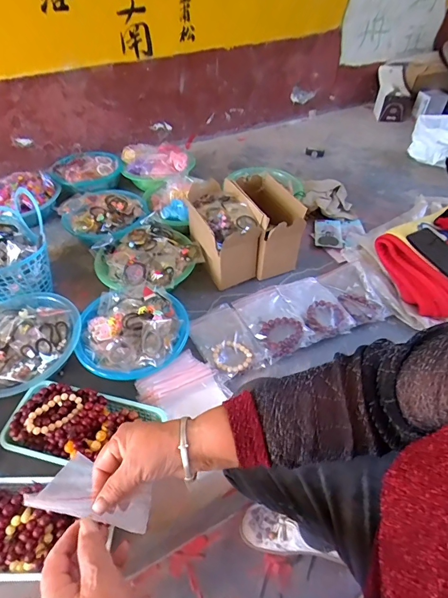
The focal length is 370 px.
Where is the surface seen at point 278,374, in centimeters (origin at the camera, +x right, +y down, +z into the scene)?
(11.7, 16.0, 79.2)

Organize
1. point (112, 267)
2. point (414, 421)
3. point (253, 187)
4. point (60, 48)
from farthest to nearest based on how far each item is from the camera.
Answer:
point (60, 48) > point (253, 187) > point (112, 267) > point (414, 421)

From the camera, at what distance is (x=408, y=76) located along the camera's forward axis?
1.612m

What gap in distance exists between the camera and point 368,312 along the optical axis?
84.9 centimetres

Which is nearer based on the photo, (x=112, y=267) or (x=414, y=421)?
(x=414, y=421)

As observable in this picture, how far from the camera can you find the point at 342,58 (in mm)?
1669

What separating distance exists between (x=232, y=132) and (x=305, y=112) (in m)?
0.363

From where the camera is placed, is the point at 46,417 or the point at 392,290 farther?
the point at 392,290

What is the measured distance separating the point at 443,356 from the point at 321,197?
3.040ft

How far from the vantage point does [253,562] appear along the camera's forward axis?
71.3 cm

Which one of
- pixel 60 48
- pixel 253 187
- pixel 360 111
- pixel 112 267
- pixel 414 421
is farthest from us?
pixel 360 111

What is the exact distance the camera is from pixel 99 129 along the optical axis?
1302 millimetres

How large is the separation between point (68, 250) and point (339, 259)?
747 millimetres

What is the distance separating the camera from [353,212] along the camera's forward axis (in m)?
1.154

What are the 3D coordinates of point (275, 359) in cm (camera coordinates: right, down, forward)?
(10.9, 12.7, 78.1)

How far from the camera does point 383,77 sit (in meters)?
1.707

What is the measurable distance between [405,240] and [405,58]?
1.205 meters

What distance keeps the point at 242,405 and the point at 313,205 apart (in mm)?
867

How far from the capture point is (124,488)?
1.154 ft

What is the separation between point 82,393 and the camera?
2.170 feet

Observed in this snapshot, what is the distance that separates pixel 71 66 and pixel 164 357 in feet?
3.417

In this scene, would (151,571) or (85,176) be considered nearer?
(151,571)

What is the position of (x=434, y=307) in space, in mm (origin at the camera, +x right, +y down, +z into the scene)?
(481, 19, 852)
